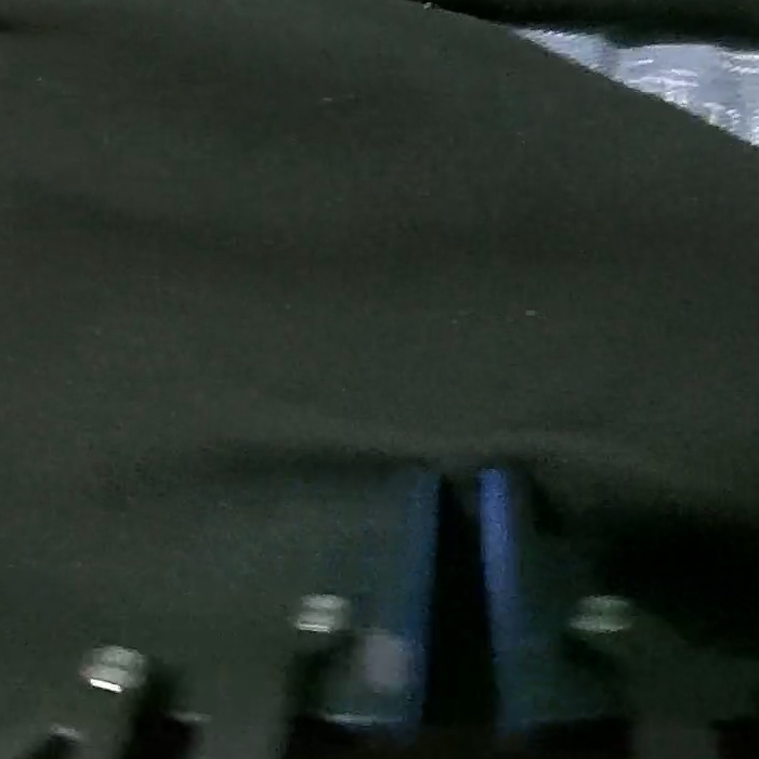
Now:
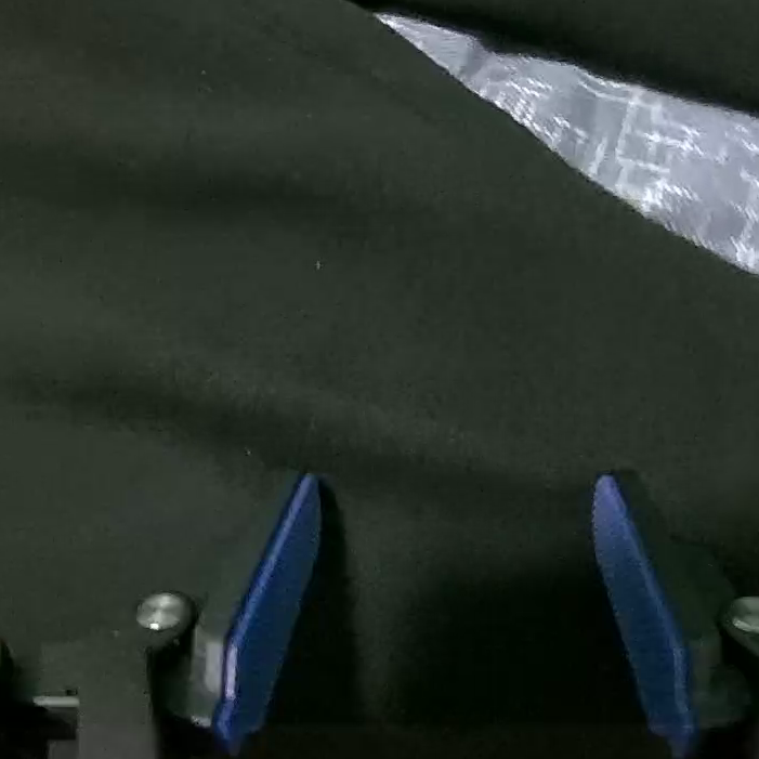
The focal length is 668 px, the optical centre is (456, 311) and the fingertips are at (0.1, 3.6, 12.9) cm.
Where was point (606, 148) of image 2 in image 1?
out of view
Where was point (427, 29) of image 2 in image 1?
[554, 35]
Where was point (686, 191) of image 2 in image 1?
out of view
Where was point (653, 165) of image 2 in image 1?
out of view
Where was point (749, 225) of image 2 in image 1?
out of view
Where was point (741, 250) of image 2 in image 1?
out of view
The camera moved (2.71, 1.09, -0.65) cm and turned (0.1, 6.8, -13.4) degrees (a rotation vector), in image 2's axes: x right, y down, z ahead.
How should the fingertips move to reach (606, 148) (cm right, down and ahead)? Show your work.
Same point in image 1: out of view, so can't triangulate
Estimated depth ~ 14.8 cm
Right of the camera ~ 3.5 cm
Down from the camera ~ -3.8 cm
Offset = (right, down, depth) - fingertips = (3.5, -3.8, 14.8) - (0.1, 3.6, 12.9) = (3.4, -7.4, 1.9) cm
Is that point where the fingertips would close? no
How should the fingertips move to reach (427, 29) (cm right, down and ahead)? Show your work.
Same point in image 1: (554, 35)
Lens distortion: too large to triangulate
Estimated depth ~ 15.9 cm
Right of the camera ~ -0.7 cm
Down from the camera ~ -7.2 cm
Offset = (right, down, depth) - fingertips = (-0.7, -7.2, 15.9) - (0.1, 3.6, 12.9) = (-0.8, -10.8, 3.0) cm
Is that point where the fingertips would close? no
